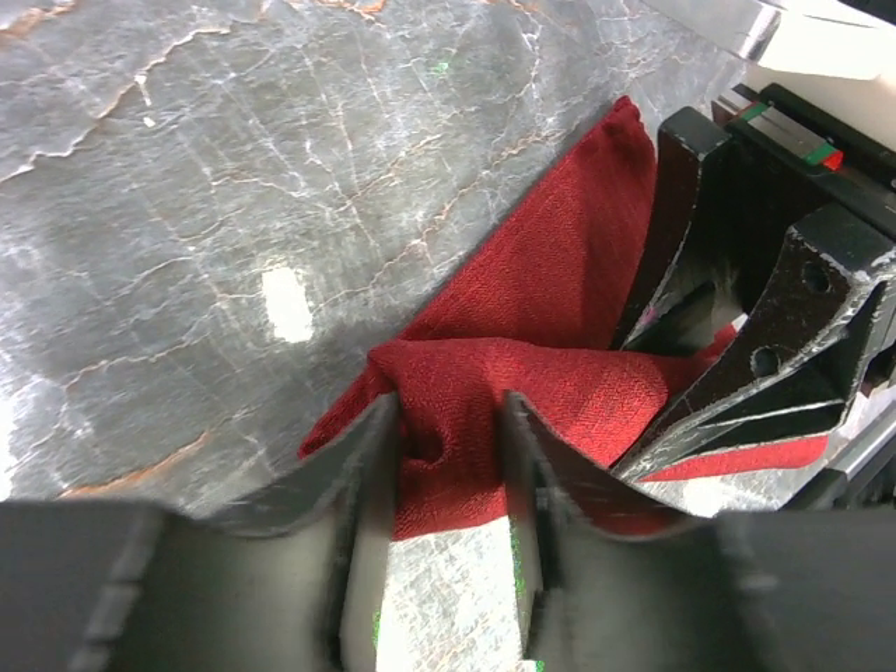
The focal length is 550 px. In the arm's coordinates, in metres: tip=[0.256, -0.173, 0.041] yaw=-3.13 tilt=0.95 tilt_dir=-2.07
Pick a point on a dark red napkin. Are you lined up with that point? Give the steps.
Dark red napkin: at (524, 321)
Where the gripper would land, going straight down: (449, 406)
Gap right in the image ≈ 0.053 m
Gap up in the image ≈ 0.019 m
Image right, in the arm's axes = (cos(yaw), sin(yaw)) = (cos(-3.13), sin(-3.13)) = (-1.000, -0.012)
Image up, in the arm's axes = (-sin(yaw), cos(yaw)) = (0.012, -1.000)
Move = gap right × image right + gap up × image up = 0.053 × (-1.000, -0.012) + 0.019 × (0.012, -1.000) = (-0.053, -0.020) m
New position = tip + move = (0.256, -0.173) + (-0.053, -0.020) = (0.203, -0.193) m
Length of the move = √((-0.053)² + (-0.020)²) = 0.057 m
Lined up (within 0.02 m)? 0.057 ≥ 0.02, so no
